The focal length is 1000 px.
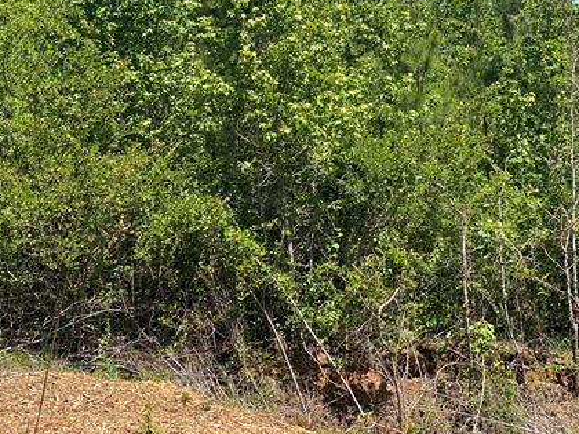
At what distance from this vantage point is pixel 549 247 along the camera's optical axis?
537 inches

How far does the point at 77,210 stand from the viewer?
12125mm

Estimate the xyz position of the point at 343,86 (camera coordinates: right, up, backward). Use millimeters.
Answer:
(709, 1733, -13122)

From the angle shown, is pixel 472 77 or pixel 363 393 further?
pixel 472 77

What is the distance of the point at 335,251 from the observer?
42.4ft

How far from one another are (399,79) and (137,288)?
570 cm

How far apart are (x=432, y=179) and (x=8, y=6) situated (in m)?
6.22

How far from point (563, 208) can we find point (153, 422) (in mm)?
7016

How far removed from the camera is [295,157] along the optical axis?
12.9 meters

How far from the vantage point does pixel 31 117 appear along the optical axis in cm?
1236

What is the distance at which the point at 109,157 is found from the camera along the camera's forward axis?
12208 millimetres

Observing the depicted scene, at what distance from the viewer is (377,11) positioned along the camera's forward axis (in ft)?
58.3

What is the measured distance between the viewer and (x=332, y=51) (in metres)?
13.6

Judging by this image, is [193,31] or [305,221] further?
[193,31]

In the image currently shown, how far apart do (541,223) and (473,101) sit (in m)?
2.55

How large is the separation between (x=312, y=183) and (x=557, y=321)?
13.3ft

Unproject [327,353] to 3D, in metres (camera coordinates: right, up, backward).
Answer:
(0.45, -1.66, -12.43)

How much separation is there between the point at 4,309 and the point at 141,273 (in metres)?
1.86

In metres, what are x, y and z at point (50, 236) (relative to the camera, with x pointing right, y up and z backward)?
(-2.95, -0.24, -12.13)

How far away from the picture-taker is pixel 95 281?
12.7 metres
